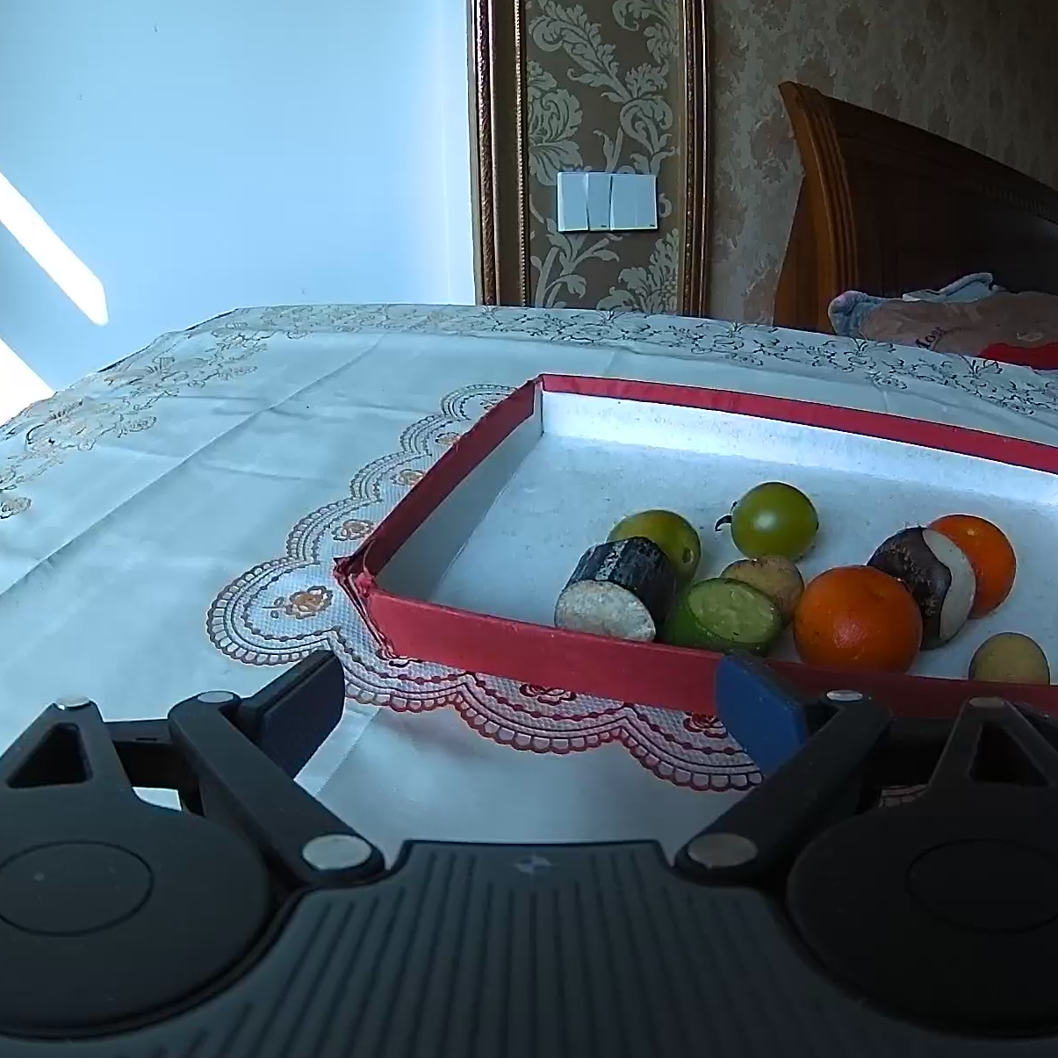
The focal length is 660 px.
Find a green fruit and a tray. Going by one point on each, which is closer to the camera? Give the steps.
Green fruit: at (667, 529), depth ≈ 22.5 cm
Tray: at (457, 580), depth ≈ 25.1 cm
Compare the depths: 22.5 < 25.1
Closer to the camera: green fruit
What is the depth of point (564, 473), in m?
0.324
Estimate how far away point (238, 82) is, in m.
0.674
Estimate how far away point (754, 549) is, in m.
0.244
